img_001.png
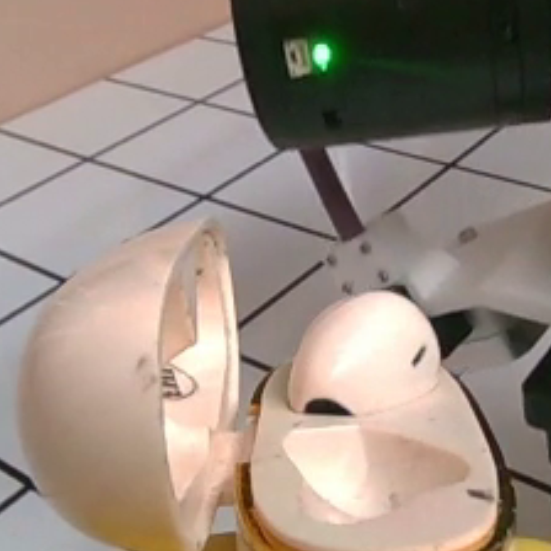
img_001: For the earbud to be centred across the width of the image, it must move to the left.
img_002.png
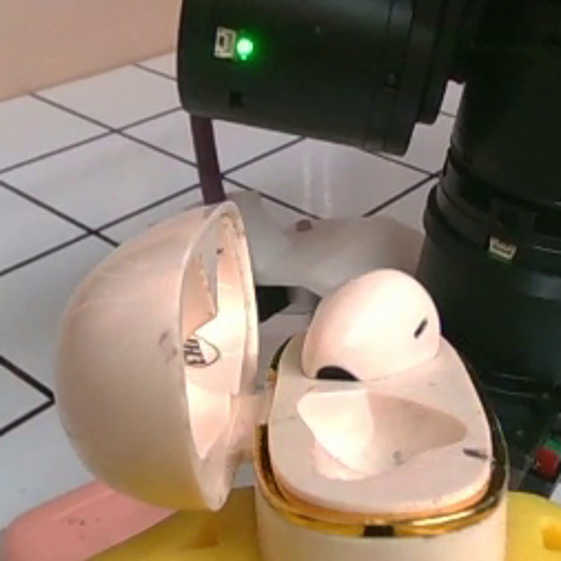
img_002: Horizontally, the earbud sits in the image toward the right.
